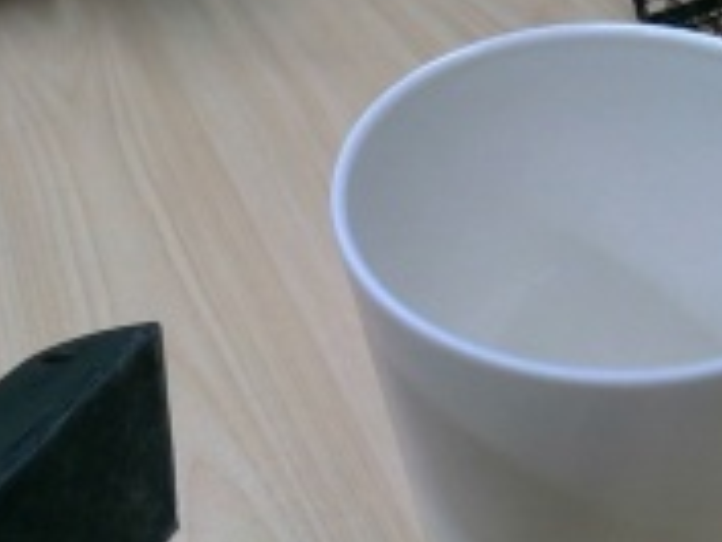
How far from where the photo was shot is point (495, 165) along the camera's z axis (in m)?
0.148

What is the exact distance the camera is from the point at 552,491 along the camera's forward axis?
10.8cm

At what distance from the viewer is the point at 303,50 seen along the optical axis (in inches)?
13.65

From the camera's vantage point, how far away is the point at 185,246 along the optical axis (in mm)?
274

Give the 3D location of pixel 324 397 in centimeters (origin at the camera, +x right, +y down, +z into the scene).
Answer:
(-0.8, 3.2, 22.5)

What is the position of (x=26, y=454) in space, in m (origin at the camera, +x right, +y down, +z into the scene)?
(-0.025, 0.014, 0.071)

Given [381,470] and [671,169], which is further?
[381,470]

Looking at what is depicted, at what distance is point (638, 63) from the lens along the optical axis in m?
0.137

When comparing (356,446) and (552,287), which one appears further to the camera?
(356,446)

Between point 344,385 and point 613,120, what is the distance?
0.109 m

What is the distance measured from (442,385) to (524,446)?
12 millimetres

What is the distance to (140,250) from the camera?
0.277 meters

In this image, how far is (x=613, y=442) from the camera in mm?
96

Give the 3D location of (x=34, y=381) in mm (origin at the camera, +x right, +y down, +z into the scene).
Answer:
(-29, 10, 83)

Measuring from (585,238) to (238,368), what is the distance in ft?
0.365

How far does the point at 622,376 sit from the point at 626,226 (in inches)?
2.81

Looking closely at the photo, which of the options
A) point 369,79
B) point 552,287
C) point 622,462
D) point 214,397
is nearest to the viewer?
point 622,462

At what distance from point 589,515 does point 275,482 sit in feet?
0.367

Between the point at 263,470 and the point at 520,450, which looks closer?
the point at 520,450

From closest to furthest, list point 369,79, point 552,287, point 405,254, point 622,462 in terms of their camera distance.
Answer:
point 622,462 < point 405,254 < point 552,287 < point 369,79

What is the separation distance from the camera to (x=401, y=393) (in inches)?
4.53

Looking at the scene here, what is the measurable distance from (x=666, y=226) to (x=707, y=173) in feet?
0.044

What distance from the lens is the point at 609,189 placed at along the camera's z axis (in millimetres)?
151
